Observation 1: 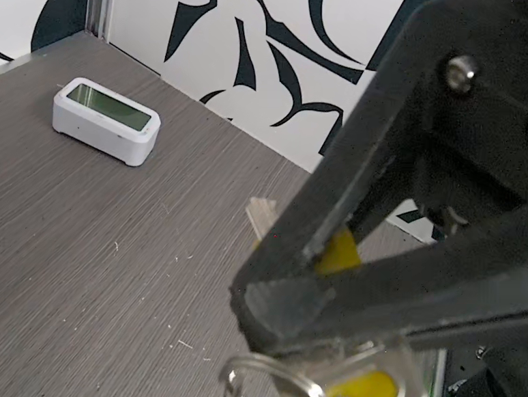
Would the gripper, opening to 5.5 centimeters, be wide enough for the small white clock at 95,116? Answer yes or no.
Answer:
no
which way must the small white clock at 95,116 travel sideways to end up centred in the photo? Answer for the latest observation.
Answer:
right
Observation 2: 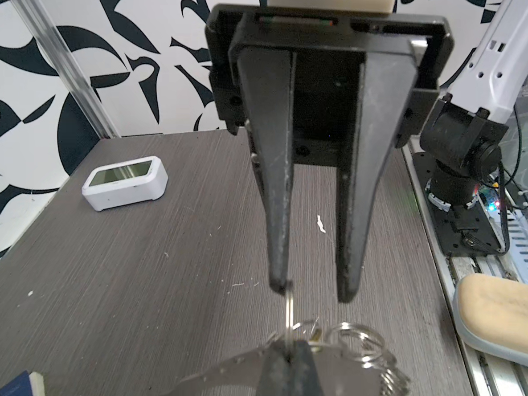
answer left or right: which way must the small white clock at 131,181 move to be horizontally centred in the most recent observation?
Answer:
right
